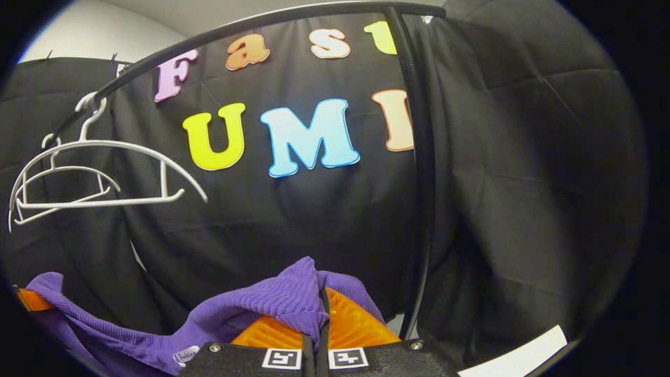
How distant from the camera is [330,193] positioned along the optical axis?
89.2cm

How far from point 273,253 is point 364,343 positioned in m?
0.901

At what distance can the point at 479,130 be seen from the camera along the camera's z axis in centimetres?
67.9

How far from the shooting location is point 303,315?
9.9 cm

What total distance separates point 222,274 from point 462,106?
1.349m

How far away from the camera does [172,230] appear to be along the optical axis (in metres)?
0.834

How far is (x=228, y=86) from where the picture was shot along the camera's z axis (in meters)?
0.838

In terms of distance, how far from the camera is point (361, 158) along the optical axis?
0.902 metres

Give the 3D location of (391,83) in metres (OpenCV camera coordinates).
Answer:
(0.264, -0.527, 0.877)

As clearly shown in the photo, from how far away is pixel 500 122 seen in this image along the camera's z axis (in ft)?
1.902

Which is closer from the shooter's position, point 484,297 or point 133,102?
point 484,297

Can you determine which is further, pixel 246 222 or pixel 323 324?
pixel 246 222

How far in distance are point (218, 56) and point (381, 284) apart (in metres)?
1.559

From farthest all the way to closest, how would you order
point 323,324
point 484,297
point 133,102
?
point 133,102 → point 484,297 → point 323,324

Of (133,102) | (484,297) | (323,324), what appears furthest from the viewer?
(133,102)

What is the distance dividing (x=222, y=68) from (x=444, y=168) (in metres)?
1.135

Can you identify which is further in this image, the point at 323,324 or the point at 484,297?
the point at 484,297

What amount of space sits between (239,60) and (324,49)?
16.02 inches

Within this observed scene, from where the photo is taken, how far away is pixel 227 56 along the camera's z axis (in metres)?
0.821

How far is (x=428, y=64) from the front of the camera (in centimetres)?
85.0

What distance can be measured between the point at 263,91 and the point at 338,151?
1.447ft

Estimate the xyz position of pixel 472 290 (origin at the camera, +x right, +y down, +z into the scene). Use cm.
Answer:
(63.5, 51.7, 77.7)

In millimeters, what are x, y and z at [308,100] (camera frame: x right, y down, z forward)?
(-103, -416, 859)
